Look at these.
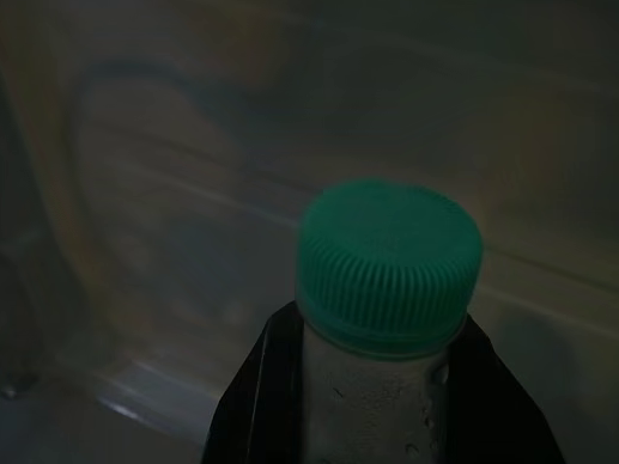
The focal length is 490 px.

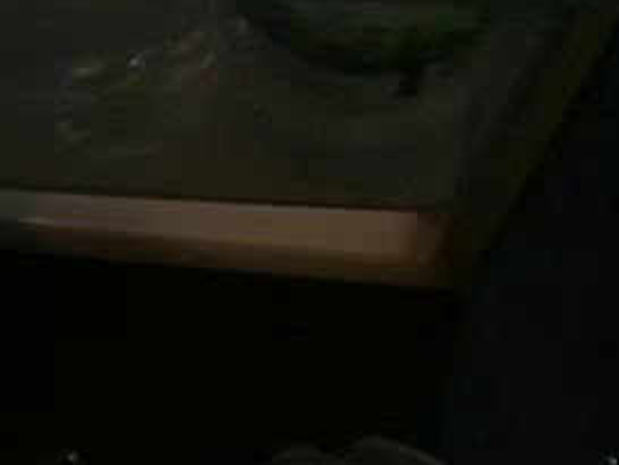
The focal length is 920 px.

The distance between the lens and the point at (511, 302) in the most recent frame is 46 centimetres.
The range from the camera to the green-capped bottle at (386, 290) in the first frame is 7 centimetres.
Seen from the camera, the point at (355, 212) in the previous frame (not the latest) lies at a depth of 7 centimetres.
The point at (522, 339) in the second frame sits 46 centimetres from the camera.
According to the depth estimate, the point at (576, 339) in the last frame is 46 centimetres from the camera.
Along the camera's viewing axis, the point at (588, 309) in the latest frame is 46 centimetres out.
